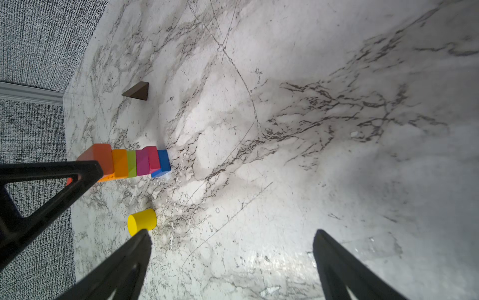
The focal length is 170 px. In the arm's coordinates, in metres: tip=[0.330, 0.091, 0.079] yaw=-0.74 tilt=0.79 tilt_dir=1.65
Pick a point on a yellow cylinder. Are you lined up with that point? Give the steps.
Yellow cylinder: pixel (141, 219)
Where the gripper would land if it went straight down: (275, 207)
Gap right in the image ≈ -0.199 m
Gap up in the image ≈ -0.046 m
Image right, in the arm's axes = (cos(yaw), sin(yaw)) = (cos(-0.74), sin(-0.74)) = (0.738, -0.674)
Image up, in the arm's axes = (-sin(yaw), cos(yaw)) = (0.674, 0.738)
Move = gap right × image right + gap up × image up = -0.199 × (0.738, -0.674) + (-0.046) × (0.674, 0.738) = (-0.178, 0.100) m
Goal = tip + move = (0.330, 0.091) + (-0.178, 0.100) = (0.152, 0.191) m
Distance to move = √((-0.178)² + 0.100²) = 0.204 m
Lined up (within 0.02 m)? 0.204 ≥ 0.02, so no
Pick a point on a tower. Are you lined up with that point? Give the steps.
Tower: pixel (135, 162)
Where the gripper would land if it went straight down: (275, 207)
Gap right in the image ≈ -0.155 m
Gap up in the image ≈ 0.036 m
Image right, in the arm's axes = (cos(yaw), sin(yaw)) = (cos(-0.74), sin(-0.74)) = (0.738, -0.674)
Image up, in the arm's axes = (-sin(yaw), cos(yaw)) = (0.674, 0.738)
Move = gap right × image right + gap up × image up = -0.155 × (0.738, -0.674) + 0.036 × (0.674, 0.738) = (-0.090, 0.131) m
Goal = tip + move = (0.330, 0.091) + (-0.090, 0.131) = (0.240, 0.222) m
Distance to move = √((-0.090)² + 0.131²) = 0.159 m
Lined up (within 0.02 m)? 0.159 ≥ 0.02, so no
